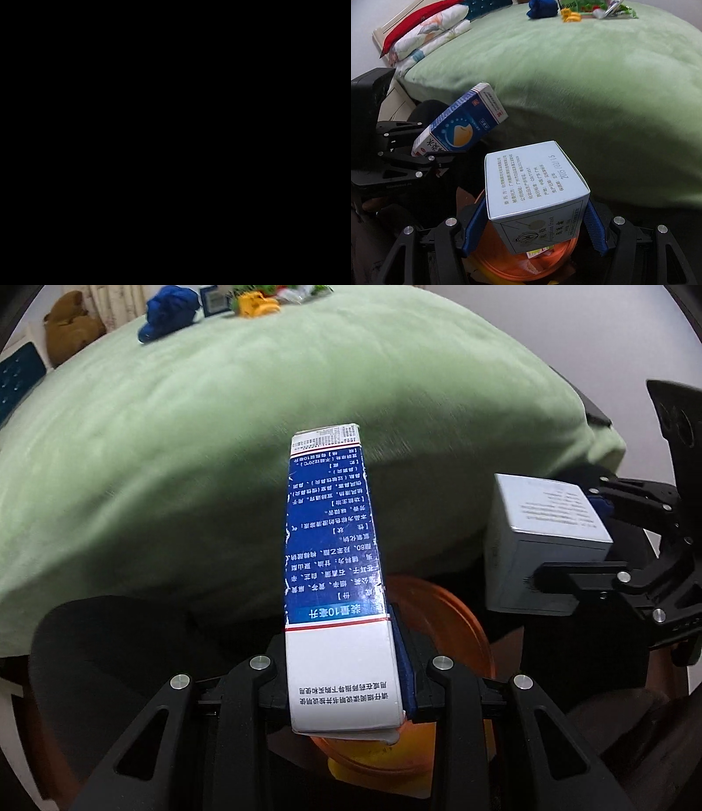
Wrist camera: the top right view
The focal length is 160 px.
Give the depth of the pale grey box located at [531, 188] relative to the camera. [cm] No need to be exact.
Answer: Somewhere near 9 centimetres.
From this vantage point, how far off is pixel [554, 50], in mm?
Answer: 161 millimetres.
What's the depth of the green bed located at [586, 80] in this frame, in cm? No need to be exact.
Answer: Approximately 13 centimetres.
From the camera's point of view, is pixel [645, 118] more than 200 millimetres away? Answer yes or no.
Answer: no
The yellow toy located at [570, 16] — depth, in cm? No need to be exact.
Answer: Estimated at 26 centimetres.
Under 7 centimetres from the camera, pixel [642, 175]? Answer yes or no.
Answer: no
